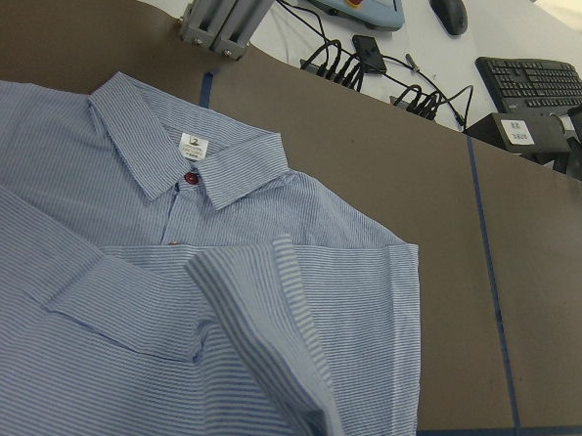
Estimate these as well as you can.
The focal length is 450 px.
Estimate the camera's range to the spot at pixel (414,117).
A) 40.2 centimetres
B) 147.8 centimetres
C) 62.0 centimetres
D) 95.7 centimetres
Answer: C) 62.0 centimetres
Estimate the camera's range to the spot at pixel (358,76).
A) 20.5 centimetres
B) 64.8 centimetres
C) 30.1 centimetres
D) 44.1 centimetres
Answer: B) 64.8 centimetres
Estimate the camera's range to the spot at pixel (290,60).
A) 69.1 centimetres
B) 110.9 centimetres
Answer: A) 69.1 centimetres
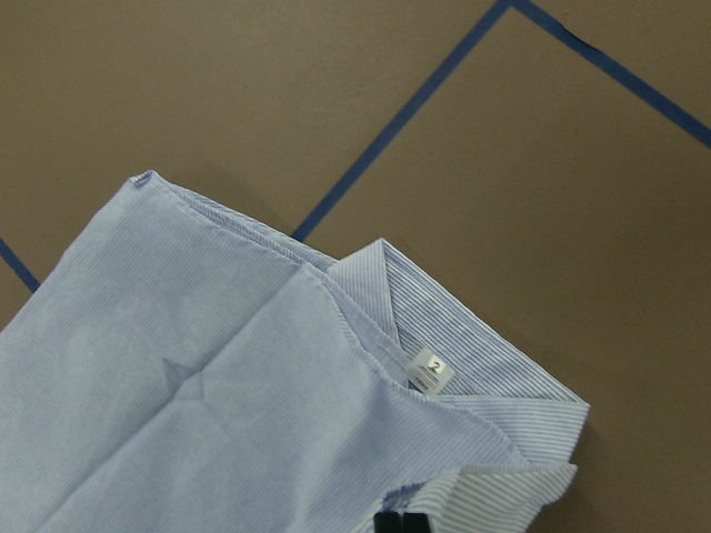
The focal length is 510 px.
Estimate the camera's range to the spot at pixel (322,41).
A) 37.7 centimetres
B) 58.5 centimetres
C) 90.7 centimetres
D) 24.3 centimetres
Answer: A) 37.7 centimetres
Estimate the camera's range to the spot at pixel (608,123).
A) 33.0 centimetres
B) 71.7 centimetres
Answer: A) 33.0 centimetres
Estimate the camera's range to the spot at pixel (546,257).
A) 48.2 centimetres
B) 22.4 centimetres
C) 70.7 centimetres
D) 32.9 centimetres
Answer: D) 32.9 centimetres
